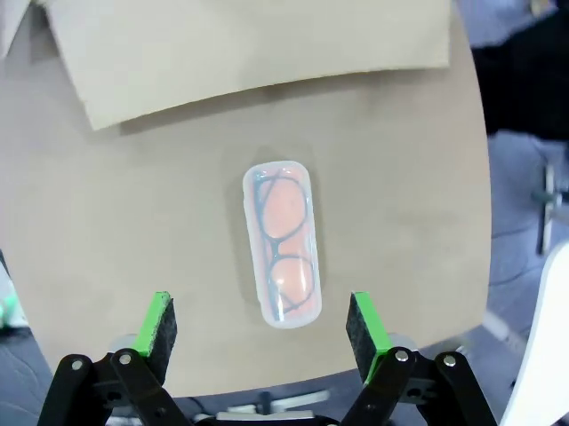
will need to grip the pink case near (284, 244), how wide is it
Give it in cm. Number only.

6.2

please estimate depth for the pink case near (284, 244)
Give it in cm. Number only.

30.9

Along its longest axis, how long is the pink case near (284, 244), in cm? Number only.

16.7

